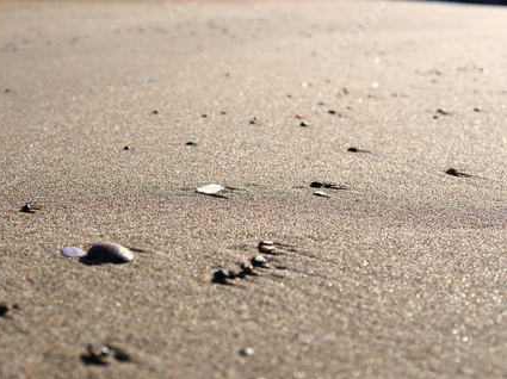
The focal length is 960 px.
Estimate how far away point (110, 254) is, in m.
0.548
